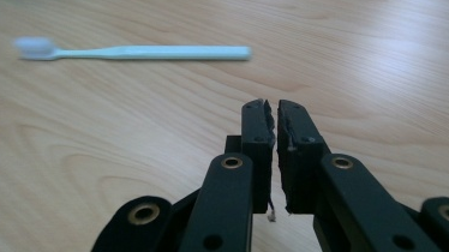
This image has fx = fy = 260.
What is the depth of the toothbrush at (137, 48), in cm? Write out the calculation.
Physical span ≈ 18.6 cm
Opposite edges: (17, 48), (250, 48)
Span in the image = 250 − 17 = 233 px
Distance = focal length × physical span / span in the image = 260 × 18.6 / 233 = 20.8 cm
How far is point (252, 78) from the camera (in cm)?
20.6
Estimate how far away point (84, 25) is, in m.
0.25
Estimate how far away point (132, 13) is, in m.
0.26
